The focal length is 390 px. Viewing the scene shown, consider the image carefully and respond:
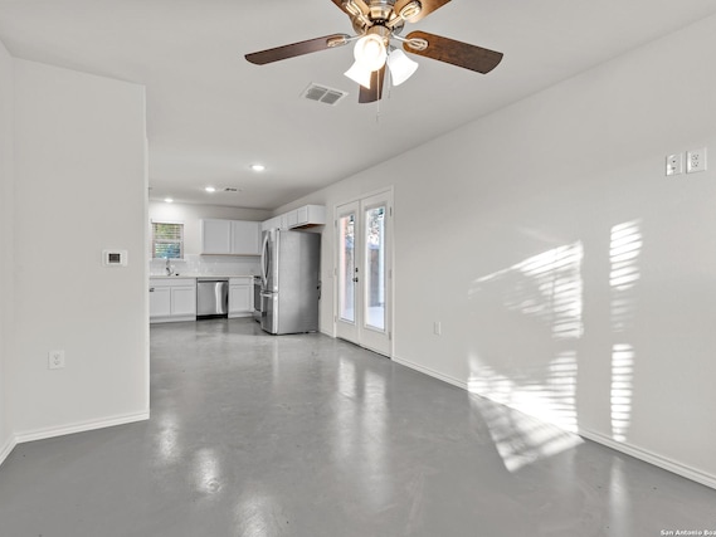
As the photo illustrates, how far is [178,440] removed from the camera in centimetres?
251

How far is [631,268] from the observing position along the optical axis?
2.28 m

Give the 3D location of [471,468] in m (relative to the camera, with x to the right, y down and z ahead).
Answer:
(0.63, 1.11, 2.14)

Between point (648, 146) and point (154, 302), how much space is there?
7571 mm

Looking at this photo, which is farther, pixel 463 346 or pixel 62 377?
pixel 463 346

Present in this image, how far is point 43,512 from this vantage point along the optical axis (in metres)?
1.78

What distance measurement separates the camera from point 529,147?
2927 millimetres

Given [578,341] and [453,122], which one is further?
[453,122]

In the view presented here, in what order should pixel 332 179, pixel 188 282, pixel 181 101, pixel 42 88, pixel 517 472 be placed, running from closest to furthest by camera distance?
pixel 517 472 < pixel 42 88 < pixel 181 101 < pixel 332 179 < pixel 188 282

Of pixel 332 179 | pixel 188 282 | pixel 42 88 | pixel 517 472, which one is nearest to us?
pixel 517 472

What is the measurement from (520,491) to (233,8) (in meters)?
2.81

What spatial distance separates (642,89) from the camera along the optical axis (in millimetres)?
2236

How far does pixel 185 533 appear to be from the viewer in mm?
1628

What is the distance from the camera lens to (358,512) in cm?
177

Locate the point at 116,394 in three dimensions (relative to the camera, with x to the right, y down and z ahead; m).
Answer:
(-1.68, 0.88, 2.76)

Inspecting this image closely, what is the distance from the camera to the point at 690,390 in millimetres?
2022

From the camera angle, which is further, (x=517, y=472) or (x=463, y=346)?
(x=463, y=346)

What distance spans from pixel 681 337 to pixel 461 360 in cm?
177

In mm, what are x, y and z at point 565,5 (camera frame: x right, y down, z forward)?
(1026, -1297, 1891)

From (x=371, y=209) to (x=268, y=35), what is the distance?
9.84 ft

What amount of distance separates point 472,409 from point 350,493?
1.45 m

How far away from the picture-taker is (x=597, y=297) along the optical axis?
2.46 meters

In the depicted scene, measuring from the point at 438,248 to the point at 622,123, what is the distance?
185 centimetres
